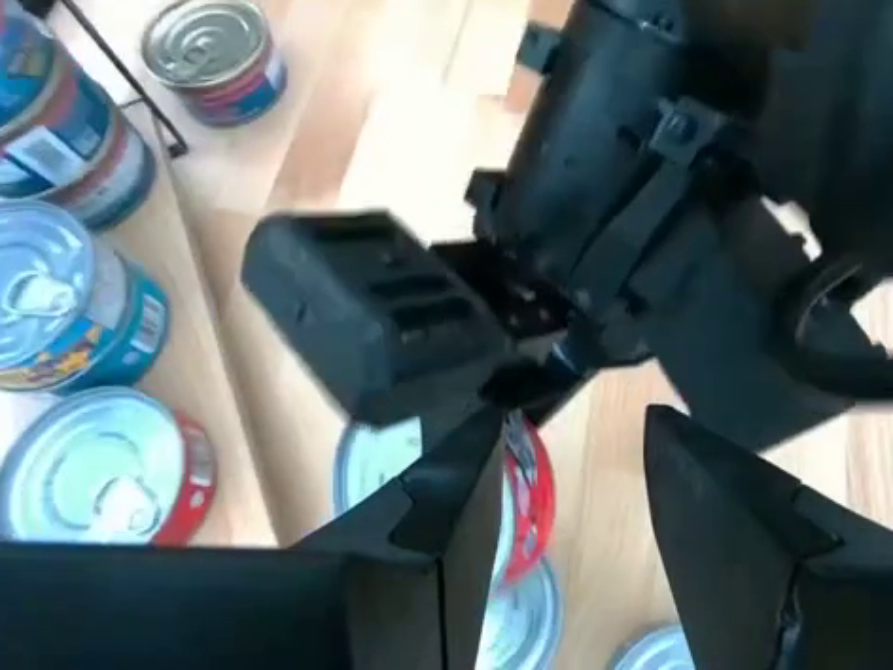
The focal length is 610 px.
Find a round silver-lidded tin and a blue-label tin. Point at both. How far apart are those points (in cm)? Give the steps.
Round silver-lidded tin: pixel (105, 479), depth ~ 27.3 cm
Blue-label tin: pixel (35, 313), depth ~ 26.9 cm
Difference in the image plane ~ 8.0 cm
Depth difference = 27.3 - 26.9 = 0.4 cm
Straight-line distance = sqrt(difference in the image plane**2 + depth difference**2) = sqrt(8.0**2 + 0.4**2) = 8.0 cm
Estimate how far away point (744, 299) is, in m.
0.139
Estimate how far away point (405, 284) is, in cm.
12.8
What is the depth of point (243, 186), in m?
0.419
